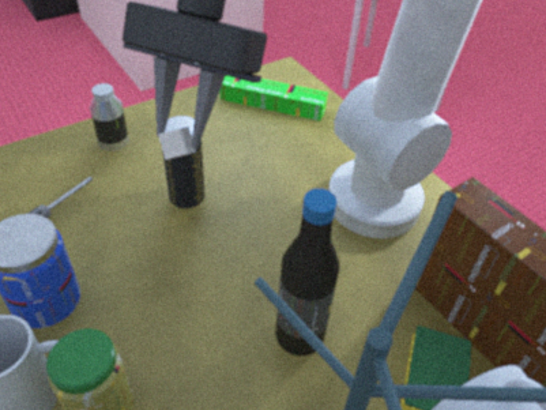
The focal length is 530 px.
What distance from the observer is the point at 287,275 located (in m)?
0.529

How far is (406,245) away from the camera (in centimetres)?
74.3

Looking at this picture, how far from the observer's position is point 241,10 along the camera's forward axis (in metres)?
2.120

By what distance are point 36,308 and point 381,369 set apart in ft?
1.445

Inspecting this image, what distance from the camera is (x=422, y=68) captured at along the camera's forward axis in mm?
588

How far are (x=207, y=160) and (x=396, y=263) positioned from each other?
33.8 centimetres

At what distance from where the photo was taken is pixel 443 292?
64.6 cm

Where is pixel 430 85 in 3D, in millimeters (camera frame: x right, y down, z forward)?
(184, -140, 603)

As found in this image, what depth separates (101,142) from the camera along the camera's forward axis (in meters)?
0.842

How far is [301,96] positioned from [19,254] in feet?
1.760

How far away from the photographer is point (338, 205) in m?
0.748

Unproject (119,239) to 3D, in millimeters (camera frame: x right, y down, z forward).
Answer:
(-209, 46, 730)

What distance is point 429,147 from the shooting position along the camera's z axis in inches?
25.90
